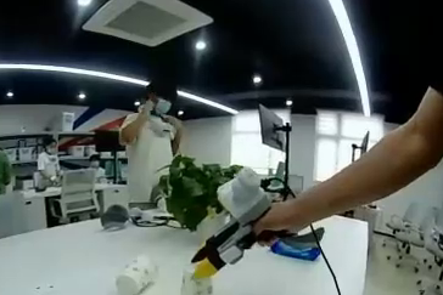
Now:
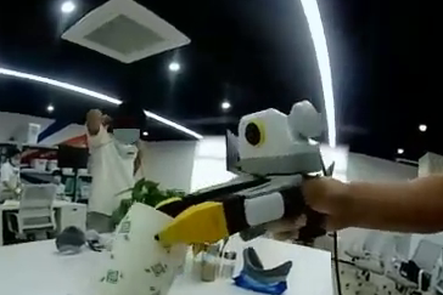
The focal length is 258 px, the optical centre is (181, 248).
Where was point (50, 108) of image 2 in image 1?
[82, 96]
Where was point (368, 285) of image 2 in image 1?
[408, 258]
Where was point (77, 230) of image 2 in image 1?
[120, 207]
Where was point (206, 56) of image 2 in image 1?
[229, 33]
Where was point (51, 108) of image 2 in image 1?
[83, 96]
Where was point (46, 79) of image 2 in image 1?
[73, 69]
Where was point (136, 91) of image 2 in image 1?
[167, 73]
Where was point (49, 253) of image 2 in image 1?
[94, 230]
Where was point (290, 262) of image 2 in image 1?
[322, 229]
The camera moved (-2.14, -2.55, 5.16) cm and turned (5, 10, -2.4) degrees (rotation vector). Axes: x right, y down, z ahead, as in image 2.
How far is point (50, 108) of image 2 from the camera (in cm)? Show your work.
Same point in image 1: (82, 96)
Lens distortion: too large to triangulate
Depth by eye ≈ 454.9 cm
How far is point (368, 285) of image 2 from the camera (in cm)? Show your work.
Same point in image 1: (408, 258)
Lens distortion: too large to triangulate
Depth by eye ≈ 351.7 cm
